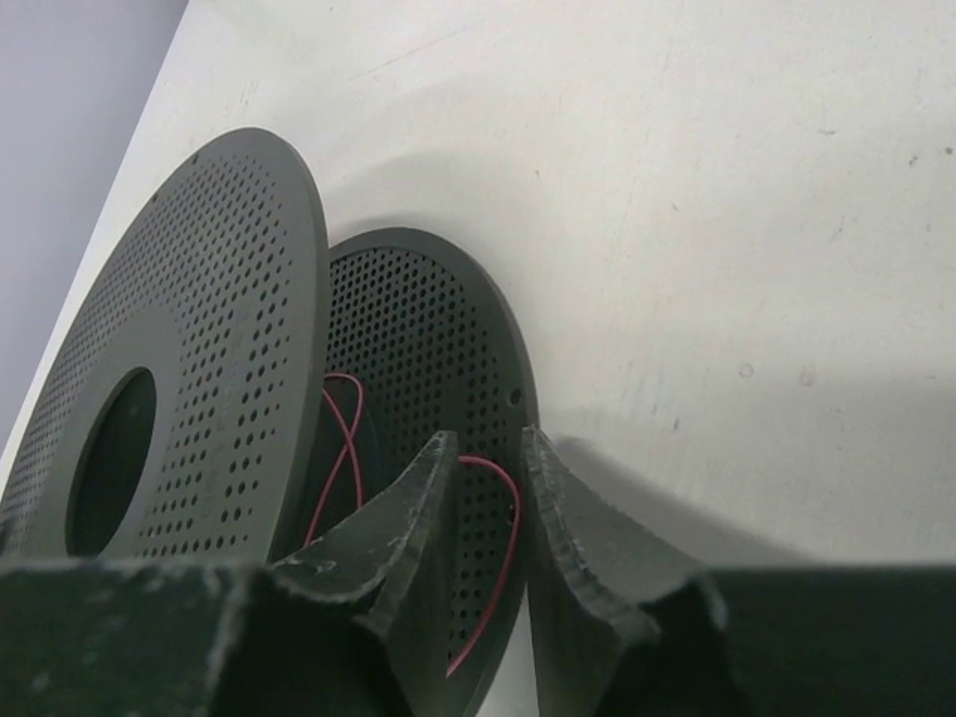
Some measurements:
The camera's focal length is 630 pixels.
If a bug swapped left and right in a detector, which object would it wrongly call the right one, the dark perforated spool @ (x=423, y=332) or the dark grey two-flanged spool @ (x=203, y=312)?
the dark grey two-flanged spool
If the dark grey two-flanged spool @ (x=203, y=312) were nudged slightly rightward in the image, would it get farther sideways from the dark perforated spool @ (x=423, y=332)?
no
